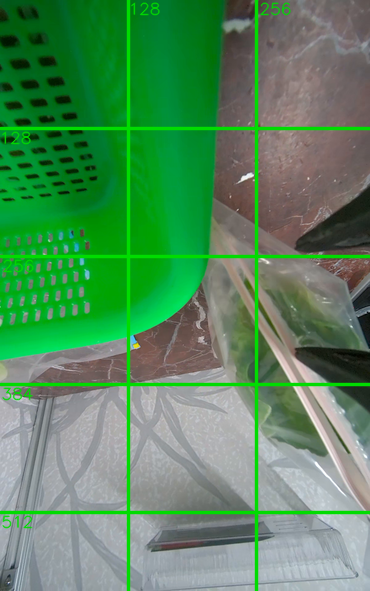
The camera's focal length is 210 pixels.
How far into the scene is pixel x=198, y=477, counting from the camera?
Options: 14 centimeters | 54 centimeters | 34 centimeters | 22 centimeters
54 centimeters
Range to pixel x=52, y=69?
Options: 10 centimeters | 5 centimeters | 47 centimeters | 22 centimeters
10 centimeters
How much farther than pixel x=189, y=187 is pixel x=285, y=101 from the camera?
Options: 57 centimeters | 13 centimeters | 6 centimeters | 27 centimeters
6 centimeters
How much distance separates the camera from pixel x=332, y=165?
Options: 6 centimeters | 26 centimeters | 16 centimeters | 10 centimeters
16 centimeters
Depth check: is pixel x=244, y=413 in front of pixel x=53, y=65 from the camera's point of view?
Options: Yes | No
No
